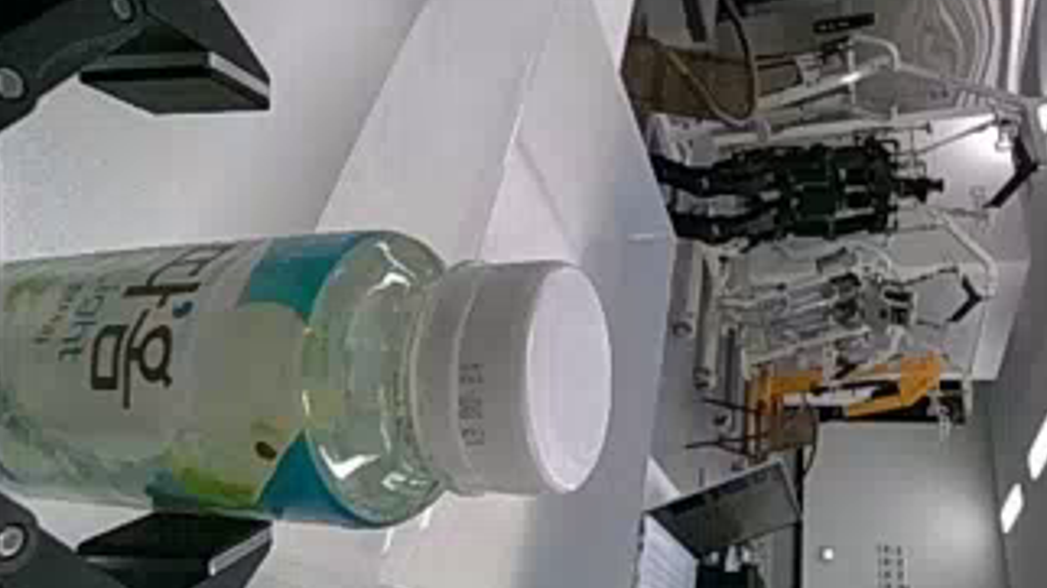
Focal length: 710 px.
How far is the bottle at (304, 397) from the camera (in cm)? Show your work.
True size ≈ 4.7 cm
Edges: (304, 238), (304, 518)
Apparent size = 518 - 238 = 280 px
Distance = focal length * true size / apparent size = 710 * 4.7 / 280 = 11.9 cm
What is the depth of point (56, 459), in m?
0.128
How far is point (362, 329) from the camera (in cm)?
11.2
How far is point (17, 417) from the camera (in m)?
0.127
